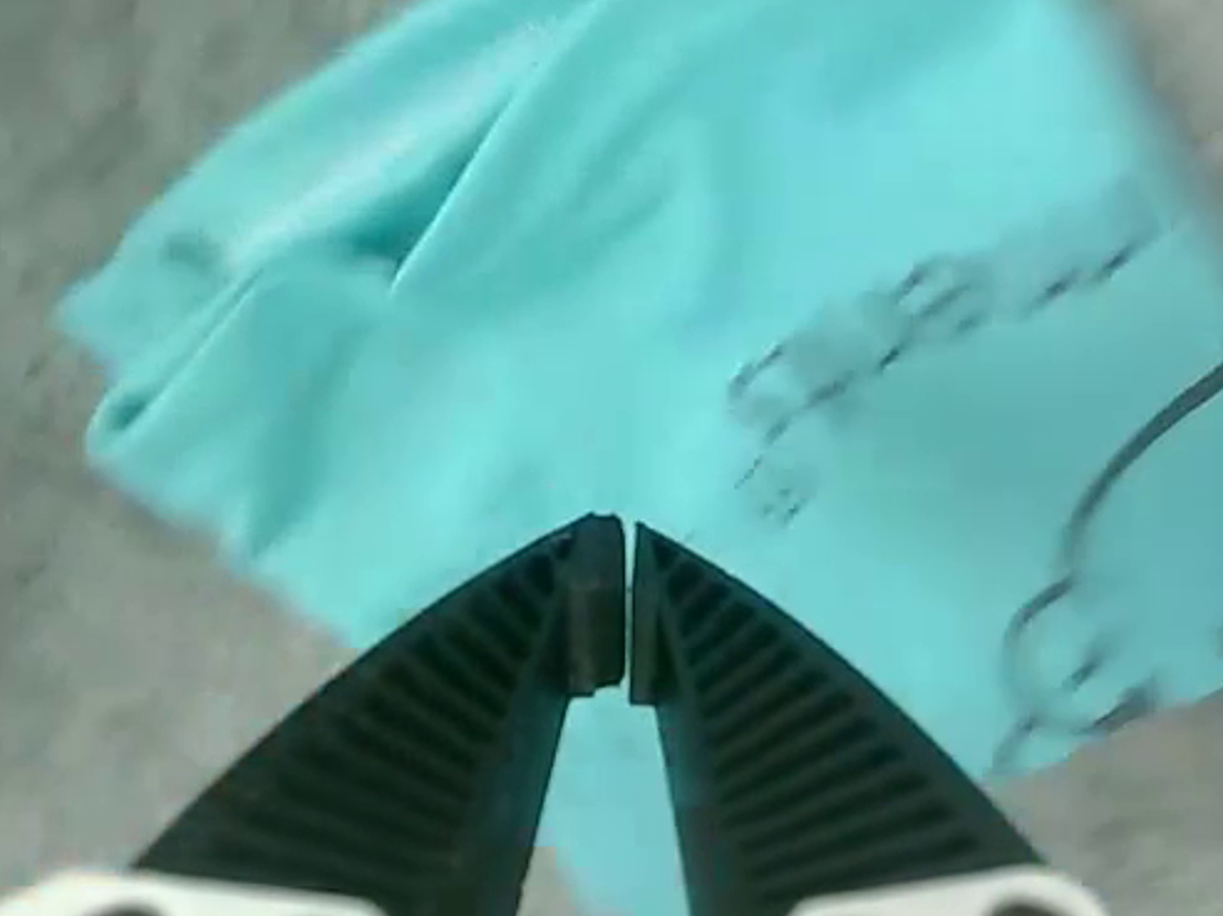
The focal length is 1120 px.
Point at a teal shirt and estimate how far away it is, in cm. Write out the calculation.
Location: (700, 222)
Opposite edges: (288, 600), (1154, 106)
Size in the image = √((1154 − 288)² + (600 − 106)²) = 997 px
Actual size ≈ 16.6 cm
Distance = focal length × actual size ÷ size in the image = 1120 × 16.6 ÷ 997 = 18.6 cm
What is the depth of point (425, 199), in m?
0.171
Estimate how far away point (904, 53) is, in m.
0.165
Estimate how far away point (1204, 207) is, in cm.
17.6
